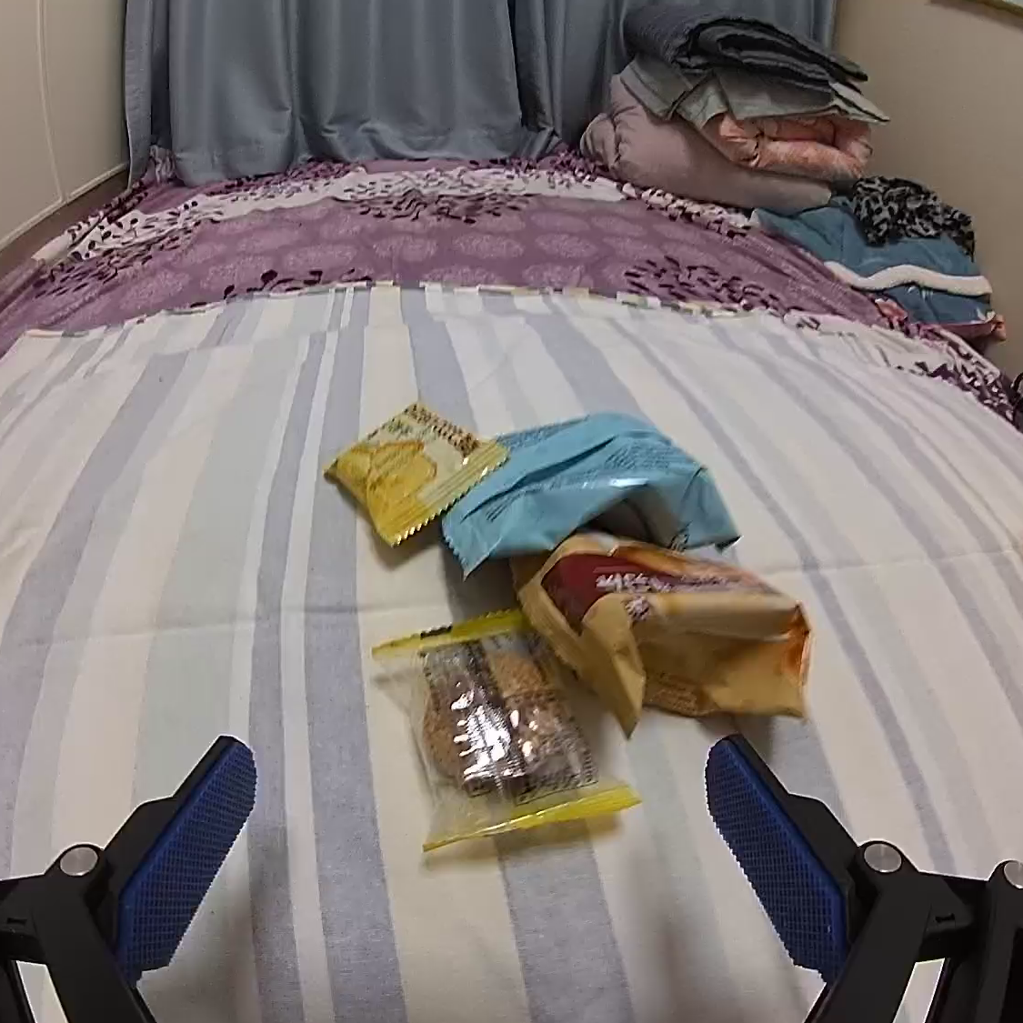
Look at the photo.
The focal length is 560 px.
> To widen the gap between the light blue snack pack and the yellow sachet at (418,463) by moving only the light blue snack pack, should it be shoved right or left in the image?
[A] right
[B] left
[A] right
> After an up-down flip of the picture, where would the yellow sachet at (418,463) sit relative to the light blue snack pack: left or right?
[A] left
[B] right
[A] left
